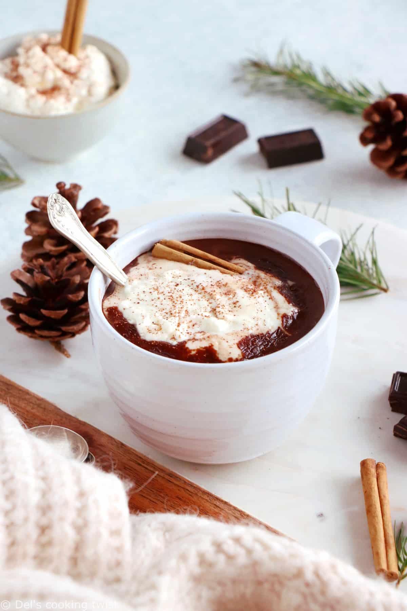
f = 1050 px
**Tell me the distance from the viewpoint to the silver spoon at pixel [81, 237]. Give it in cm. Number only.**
44.4

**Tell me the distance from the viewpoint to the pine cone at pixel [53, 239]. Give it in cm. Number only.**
53.2

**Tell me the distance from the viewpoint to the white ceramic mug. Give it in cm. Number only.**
40.4

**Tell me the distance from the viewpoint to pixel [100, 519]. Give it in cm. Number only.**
38.6

